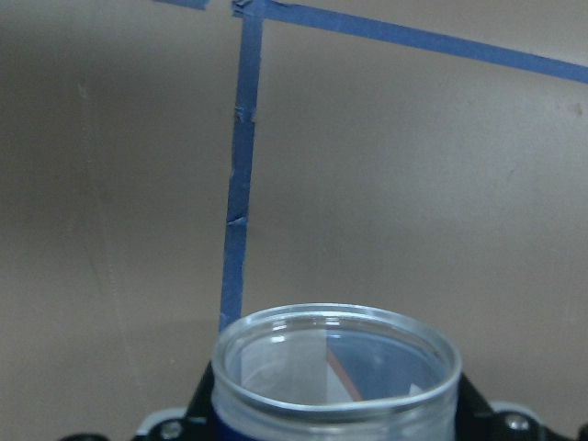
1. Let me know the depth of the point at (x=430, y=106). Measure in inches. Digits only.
9.1
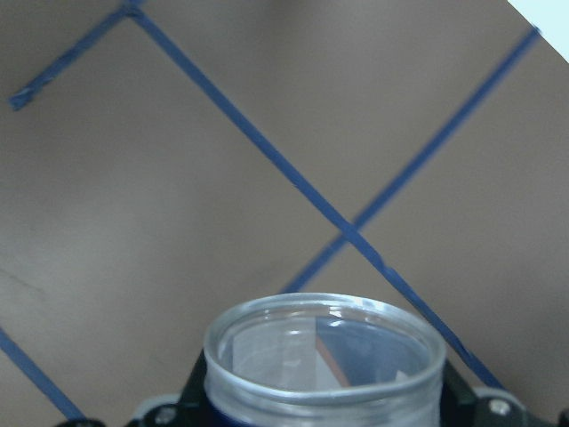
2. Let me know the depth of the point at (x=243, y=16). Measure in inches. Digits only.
13.0
